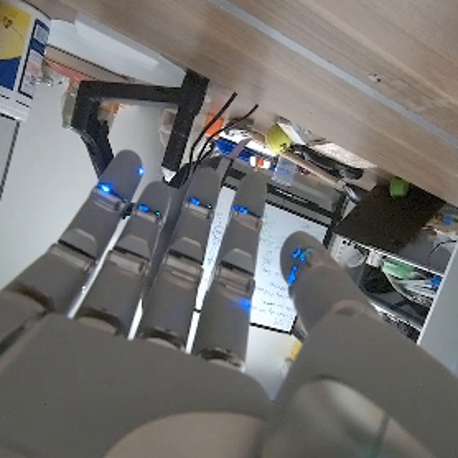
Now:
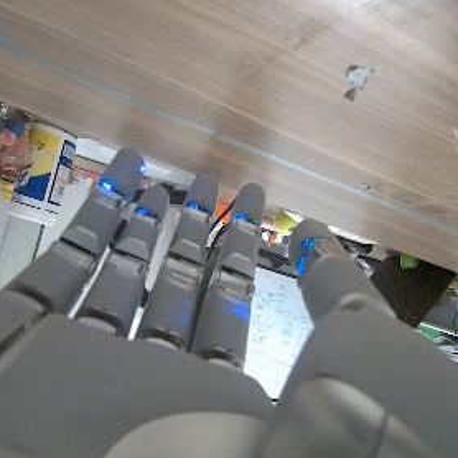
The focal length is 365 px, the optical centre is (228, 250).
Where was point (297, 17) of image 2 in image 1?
out of view
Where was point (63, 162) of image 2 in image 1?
[34, 46]
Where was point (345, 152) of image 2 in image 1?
[363, 24]
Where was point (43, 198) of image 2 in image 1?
[13, 87]
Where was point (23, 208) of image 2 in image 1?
out of view
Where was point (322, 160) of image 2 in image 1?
[333, 39]
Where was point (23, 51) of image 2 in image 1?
out of view
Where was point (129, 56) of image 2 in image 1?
out of view
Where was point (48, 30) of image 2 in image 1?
out of view
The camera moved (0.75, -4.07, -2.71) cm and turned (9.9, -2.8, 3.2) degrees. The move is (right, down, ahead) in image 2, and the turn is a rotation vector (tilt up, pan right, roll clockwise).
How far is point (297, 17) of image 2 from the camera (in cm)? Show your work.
Match in image 1: out of view, so can't triangulate
Depth by eye ≈ 20.4 cm
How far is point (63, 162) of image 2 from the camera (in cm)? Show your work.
Match in image 1: (34, 46)
Lens distortion: small, but non-square pixels can throw off triangulation
Depth by eye ≈ 86.5 cm
